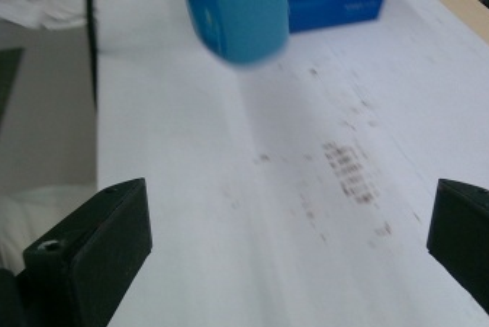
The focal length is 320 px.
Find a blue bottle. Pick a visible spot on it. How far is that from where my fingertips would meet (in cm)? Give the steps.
Where the fingertips would meet: at (284, 198), depth ≈ 11.2 cm
Blue bottle: at (241, 26), depth ≈ 14.3 cm
Ahead = object depth - fingertip depth = 14.3 - 11.2 = 3.1 cm
Right of the fingertips ≈ -1.7 cm
Down from the fingertips ≈ -7.6 cm
Distance = √(ahead² + right² + down²) = √(3.1² + (-1.7)² + (-7.6)²) = 8.4 cm
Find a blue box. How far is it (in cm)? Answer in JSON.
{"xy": [317, 18], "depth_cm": 41.9}
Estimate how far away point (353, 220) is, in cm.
27.9
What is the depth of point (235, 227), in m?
0.276
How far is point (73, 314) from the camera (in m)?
0.061
